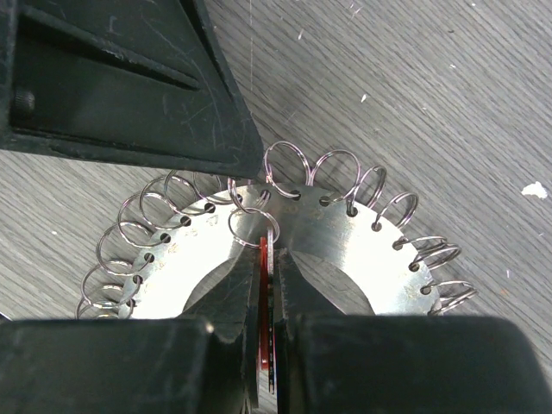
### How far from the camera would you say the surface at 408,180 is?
155 millimeters

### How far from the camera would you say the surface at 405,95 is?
149 millimeters

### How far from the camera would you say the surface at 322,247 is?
157 millimeters

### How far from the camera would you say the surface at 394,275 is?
158 millimeters

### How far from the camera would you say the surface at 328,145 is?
152 millimeters

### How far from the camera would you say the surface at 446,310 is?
163 millimeters

